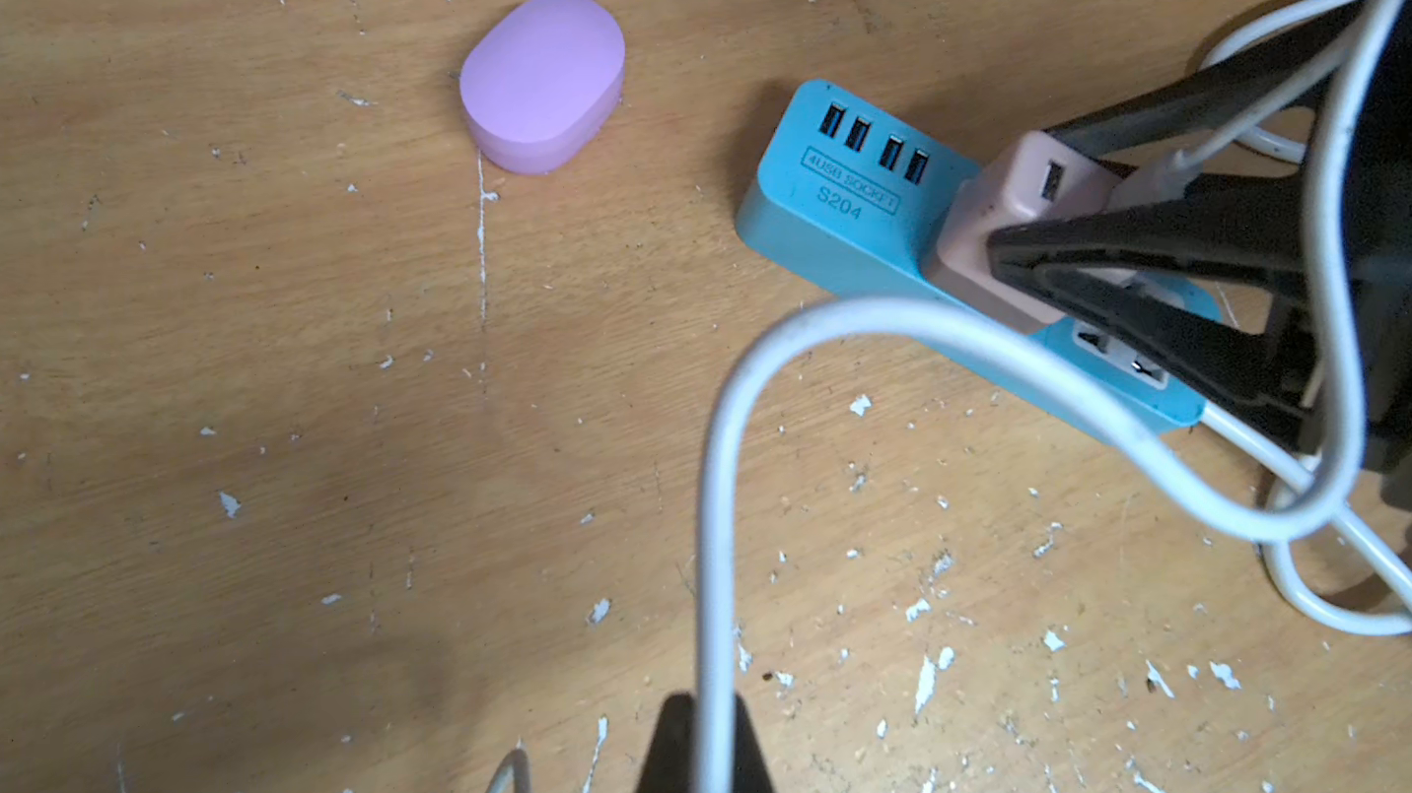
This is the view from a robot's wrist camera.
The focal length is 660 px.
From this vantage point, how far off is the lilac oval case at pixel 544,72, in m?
Estimated at 0.210 m.
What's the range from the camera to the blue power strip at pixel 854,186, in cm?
20.6 cm or so.
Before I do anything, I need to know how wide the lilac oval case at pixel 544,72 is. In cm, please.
6.0 cm or so.
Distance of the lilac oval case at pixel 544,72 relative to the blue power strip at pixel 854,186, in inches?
Looks like 4.1 in.
